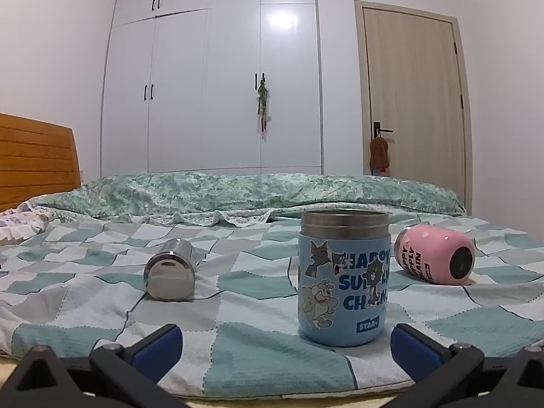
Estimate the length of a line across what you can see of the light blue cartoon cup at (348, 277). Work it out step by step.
True span ≈ 7.6 cm
Edges: (298, 277), (387, 278)
Apparent span = √((387 − 298)² + (278 − 277)²) = 89 px
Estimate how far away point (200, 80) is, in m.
2.161
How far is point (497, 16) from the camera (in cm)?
158.1
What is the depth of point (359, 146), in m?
2.271
